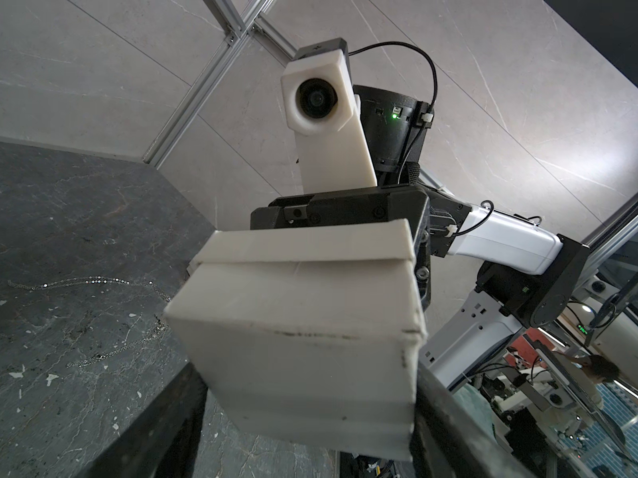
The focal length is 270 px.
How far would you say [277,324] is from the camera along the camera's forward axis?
0.211ft

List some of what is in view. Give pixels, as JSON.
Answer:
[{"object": "necklace", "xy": [95, 279]}]

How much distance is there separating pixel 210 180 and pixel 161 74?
27.4 centimetres

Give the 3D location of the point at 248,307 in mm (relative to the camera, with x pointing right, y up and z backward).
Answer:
(-18, -16, -68)

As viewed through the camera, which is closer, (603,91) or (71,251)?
(71,251)

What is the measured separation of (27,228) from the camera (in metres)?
0.321

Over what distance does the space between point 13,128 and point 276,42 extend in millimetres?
586

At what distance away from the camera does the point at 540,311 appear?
1.257 feet

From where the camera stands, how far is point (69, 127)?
0.498m

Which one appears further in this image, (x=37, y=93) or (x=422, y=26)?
(x=422, y=26)

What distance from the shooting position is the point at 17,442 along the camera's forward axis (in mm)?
199

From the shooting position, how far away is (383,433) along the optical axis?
0.269 ft

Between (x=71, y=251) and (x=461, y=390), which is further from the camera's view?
(x=461, y=390)

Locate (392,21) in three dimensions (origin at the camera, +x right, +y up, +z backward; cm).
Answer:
(18.7, 52.6, -67.9)

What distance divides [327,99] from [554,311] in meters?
0.440

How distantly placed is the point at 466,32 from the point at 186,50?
0.690 metres

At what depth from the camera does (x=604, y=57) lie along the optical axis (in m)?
0.641

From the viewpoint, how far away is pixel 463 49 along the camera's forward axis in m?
0.671
